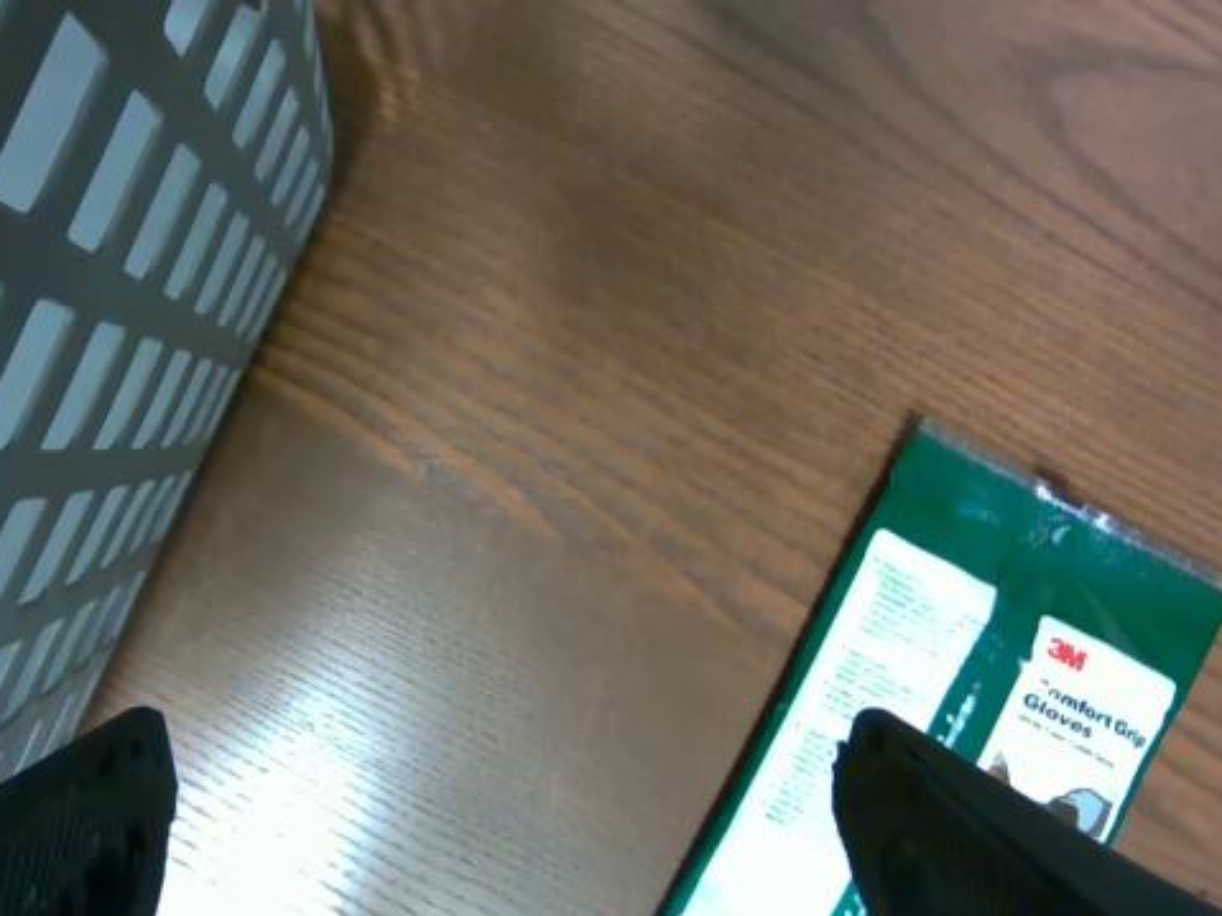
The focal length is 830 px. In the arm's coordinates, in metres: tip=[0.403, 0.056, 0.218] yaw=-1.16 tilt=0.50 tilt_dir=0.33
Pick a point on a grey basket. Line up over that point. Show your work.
Grey basket: at (6, 179)
Going straight down, the gripper lands at: (477, 572)
Offset right in the image ≈ -0.065 m
Offset up in the image ≈ 0.071 m
Image right, in the arm's axes = (cos(yaw), sin(yaw)) = (cos(-1.16), sin(-1.16)) = (0.399, -0.917)
Image up, in the arm's axes = (-sin(yaw), cos(yaw)) = (0.917, 0.399)
Move = offset right × image right + offset up × image up = -0.065 × (0.399, -0.917) + 0.071 × (0.917, 0.399) = (0.039, 0.088) m
Goal = tip + move = (0.403, 0.056) + (0.039, 0.088) = (0.442, 0.144) m
Length of the move = √(0.039² + 0.088²) = 0.096 m
Lined up to begin with (within 0.02 m)? 0.096 ≥ 0.02, so no
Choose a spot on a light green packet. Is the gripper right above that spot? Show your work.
Light green packet: at (1016, 626)
Going straight down, the gripper lands at: (477, 572)
Offset right in the image ≈ 0.206 m
Offset up in the image ≈ -0.018 m
Image right, in the arm's axes = (cos(yaw), sin(yaw)) = (cos(-1.16), sin(-1.16)) = (0.399, -0.917)
Image up, in the arm's axes = (-sin(yaw), cos(yaw)) = (0.917, 0.399)
Move = offset right × image right + offset up × image up = 0.206 × (0.399, -0.917) + (-0.018) × (0.917, 0.399) = (0.066, -0.196) m
Goal = tip + move = (0.403, 0.056) + (0.066, -0.196) = (0.469, -0.140) m
Length of the move = √(0.066² + (-0.196)²) = 0.207 m
Lined up (within 0.02 m)? 0.207 ≥ 0.02, so no
